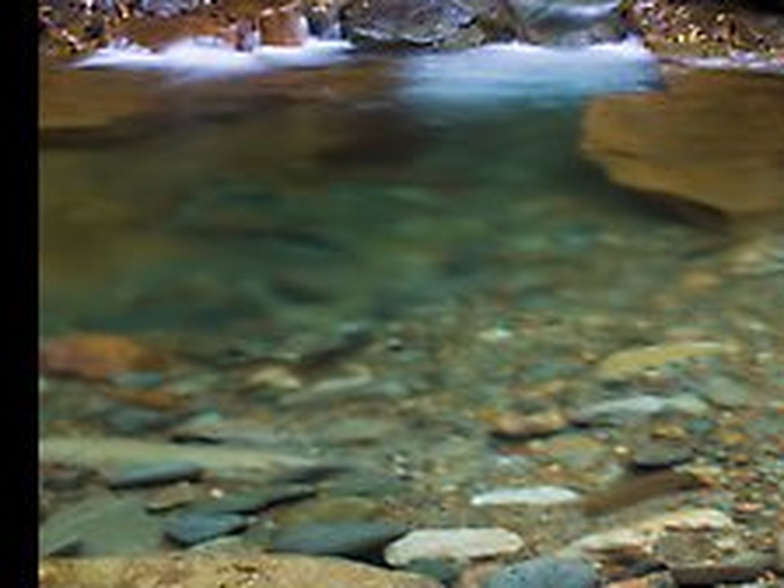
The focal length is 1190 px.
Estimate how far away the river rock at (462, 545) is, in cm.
269.1
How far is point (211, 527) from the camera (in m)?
2.762
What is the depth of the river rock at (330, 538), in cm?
271.7
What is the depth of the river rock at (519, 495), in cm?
293.0
